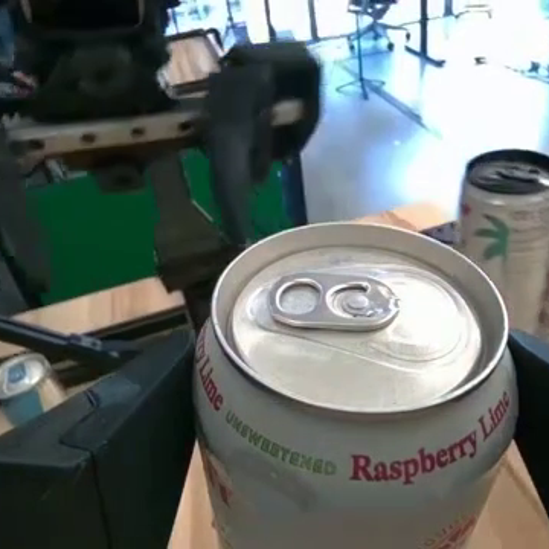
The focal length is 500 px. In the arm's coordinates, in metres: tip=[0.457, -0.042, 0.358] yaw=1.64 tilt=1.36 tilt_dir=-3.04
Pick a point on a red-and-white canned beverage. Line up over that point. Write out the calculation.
Red-and-white canned beverage: at (354, 372)
Spot straight below the gripper: (364, 357)
Gap right in the picture ≈ -0.002 m
Gap up in the picture ≈ -0.023 m
Picture right, in the arm's axes = (cos(yaw), sin(yaw)) = (cos(1.64), sin(1.64)) = (-0.069, 0.998)
Picture up, in the arm's axes = (-sin(yaw), cos(yaw)) = (-0.998, -0.069)
Move = gap right × picture right + gap up × picture up = -0.002 × (-0.069, 0.998) + (-0.023) × (-0.998, -0.069) = (0.023, 0.000) m
Target = tip + move = (0.457, -0.042) + (0.023, 0.000) = (0.480, -0.042) m
Distance to move = √(0.023² + 0.000²) = 0.023 m
Already lined up (within 0.02 m)? 0.023 ≥ 0.02, so no
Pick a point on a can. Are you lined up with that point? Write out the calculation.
Can: at (510, 189)
Spot straight below the gripper: (364, 357)
Gap right in the picture ≈ 0.090 m
Gap up in the picture ≈ 0.172 m
Picture right, in the arm's axes = (cos(yaw), sin(yaw)) = (cos(1.64), sin(1.64)) = (-0.069, 0.998)
Picture up, in the arm's axes = (-sin(yaw), cos(yaw)) = (-0.998, -0.069)
Move = gap right × picture right + gap up × picture up = 0.090 × (-0.069, 0.998) + 0.172 × (-0.998, -0.069) = (-0.178, 0.078) m
Target = tip + move = (0.457, -0.042) + (-0.178, 0.078) = (0.279, 0.036) m
Distance to move = √((-0.178)² + 0.078²) = 0.194 m
Lined up (within 0.02 m)? 0.194 ≥ 0.02, so no
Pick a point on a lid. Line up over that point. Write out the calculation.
Lid: at (357, 330)
Spot straight below the gripper: (364, 357)
Gap right in the picture ≈ 0.000 m
Gap up in the picture ≈ -0.015 m (measured parallel to the ground, though from here the point appears above the landing spot)
Picture right, in the arm's axes = (cos(yaw), sin(yaw)) = (cos(1.64), sin(1.64)) = (-0.069, 0.998)
Picture up, in the arm's axes = (-sin(yaw), cos(yaw)) = (-0.998, -0.069)
Move = gap right × picture right + gap up × picture up = 0.000 × (-0.069, 0.998) + (-0.015) × (-0.998, -0.069) = (0.015, 0.001) m
Target = tip + move = (0.457, -0.042) + (0.015, 0.001) = (0.472, -0.041) m
Distance to move = √(0.015² + 0.001²) = 0.015 m
Already lined up (within 0.02 m)? 0.015 < 0.02, so yes
